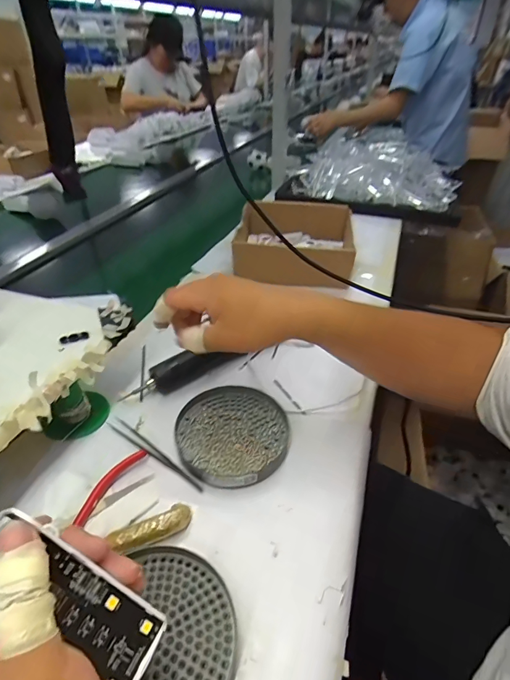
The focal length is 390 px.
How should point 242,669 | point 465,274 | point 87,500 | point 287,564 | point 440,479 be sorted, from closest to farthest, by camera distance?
1. point 242,669
2. point 287,564
3. point 87,500
4. point 440,479
5. point 465,274

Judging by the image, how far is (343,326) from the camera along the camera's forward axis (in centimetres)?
35.1

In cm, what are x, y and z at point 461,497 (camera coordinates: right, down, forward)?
(58.3, 44.4, 110.7)

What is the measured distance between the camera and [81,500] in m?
0.35

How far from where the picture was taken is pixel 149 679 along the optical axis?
24.7cm

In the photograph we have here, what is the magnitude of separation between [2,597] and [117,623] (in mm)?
68

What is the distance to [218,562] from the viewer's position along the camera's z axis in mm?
312

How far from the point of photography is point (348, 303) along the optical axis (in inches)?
13.92

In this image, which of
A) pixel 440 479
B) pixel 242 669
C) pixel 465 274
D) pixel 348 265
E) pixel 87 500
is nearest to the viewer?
pixel 242 669

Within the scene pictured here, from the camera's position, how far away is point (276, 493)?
1.161ft

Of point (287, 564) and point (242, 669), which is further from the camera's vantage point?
point (287, 564)

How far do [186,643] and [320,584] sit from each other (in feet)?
0.34

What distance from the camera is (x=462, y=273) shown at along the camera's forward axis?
143.3 centimetres

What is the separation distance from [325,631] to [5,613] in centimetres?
21.6

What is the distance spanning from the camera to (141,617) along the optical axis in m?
0.21

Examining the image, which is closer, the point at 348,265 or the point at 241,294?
the point at 241,294

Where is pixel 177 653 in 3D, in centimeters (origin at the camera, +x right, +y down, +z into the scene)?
(-5.1, 20.6, 25.7)

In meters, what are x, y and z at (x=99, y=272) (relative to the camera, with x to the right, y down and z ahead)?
(-0.557, -0.241, 1.399)

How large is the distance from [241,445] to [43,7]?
0.43 meters

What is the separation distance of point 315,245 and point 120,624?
2.242ft

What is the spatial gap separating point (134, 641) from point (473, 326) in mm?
373

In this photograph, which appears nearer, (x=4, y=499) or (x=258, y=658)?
(x=258, y=658)

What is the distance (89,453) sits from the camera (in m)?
0.39
